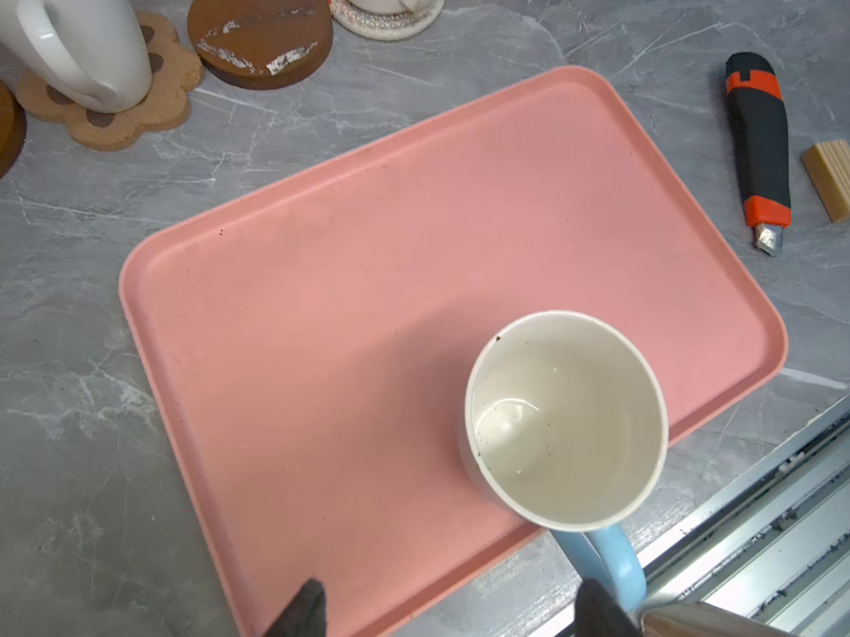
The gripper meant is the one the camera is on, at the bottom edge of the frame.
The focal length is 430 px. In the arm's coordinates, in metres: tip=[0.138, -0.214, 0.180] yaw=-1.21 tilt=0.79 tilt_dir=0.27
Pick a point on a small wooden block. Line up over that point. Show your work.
Small wooden block: pixel (840, 180)
Spot straight below the gripper: (420, 551)
Error right in the image ≈ 0.316 m
Error up in the image ≈ 0.244 m
Image right, in the arm's axes = (cos(yaw), sin(yaw)) = (cos(-1.21), sin(-1.21)) = (0.353, -0.936)
Image up, in the arm's axes = (-sin(yaw), cos(yaw)) = (0.936, 0.353)
Move = error right × image right + error up × image up = 0.316 × (0.353, -0.936) + 0.244 × (0.936, 0.353) = (0.340, -0.210) m
New position = tip + move = (0.138, -0.214) + (0.340, -0.210) = (0.478, -0.424) m
Distance to move = √(0.340² + (-0.210)²) = 0.400 m
Lined up before the move (within 0.02 m)? 0.400 ≥ 0.02, so no
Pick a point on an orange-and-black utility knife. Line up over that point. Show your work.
Orange-and-black utility knife: pixel (758, 148)
Spot straight below the gripper: (420, 551)
Error right in the image ≈ 0.254 m
Error up in the image ≈ 0.268 m
Image right, in the arm's axes = (cos(yaw), sin(yaw)) = (cos(-1.21), sin(-1.21)) = (0.353, -0.936)
Image up, in the arm's axes = (-sin(yaw), cos(yaw)) = (0.936, 0.353)
Move = error right × image right + error up × image up = 0.254 × (0.353, -0.936) + 0.268 × (0.936, 0.353) = (0.341, -0.143) m
New position = tip + move = (0.138, -0.214) + (0.341, -0.143) = (0.479, -0.357) m
Distance to move = √(0.341² + (-0.143)²) = 0.370 m
Lined up before the move (within 0.02 m)? 0.370 ≥ 0.02, so no
